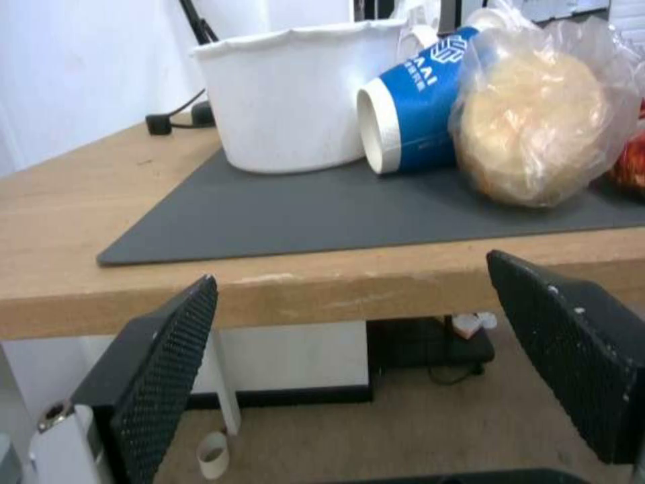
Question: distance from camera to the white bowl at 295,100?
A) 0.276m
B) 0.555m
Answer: A

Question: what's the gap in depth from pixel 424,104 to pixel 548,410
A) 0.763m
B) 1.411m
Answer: A

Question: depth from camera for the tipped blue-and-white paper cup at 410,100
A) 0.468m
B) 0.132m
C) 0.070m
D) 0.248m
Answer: D

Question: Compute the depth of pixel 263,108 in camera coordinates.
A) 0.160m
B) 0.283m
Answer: B

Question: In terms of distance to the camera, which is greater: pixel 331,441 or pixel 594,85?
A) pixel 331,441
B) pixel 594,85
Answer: A

